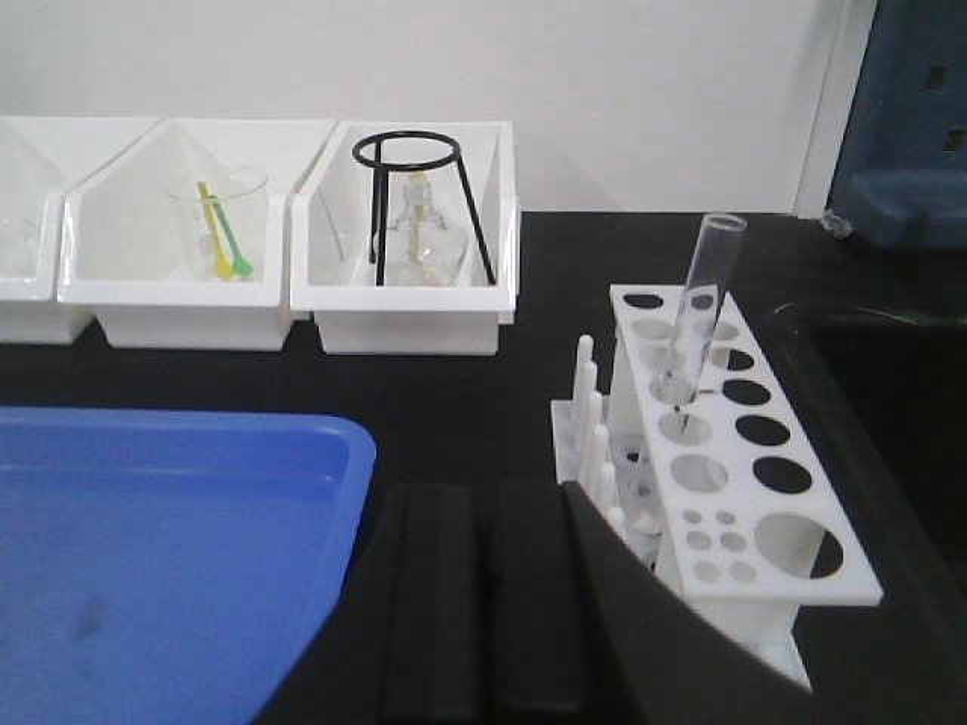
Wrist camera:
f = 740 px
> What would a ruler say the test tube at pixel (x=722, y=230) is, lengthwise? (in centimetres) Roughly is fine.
9 centimetres.
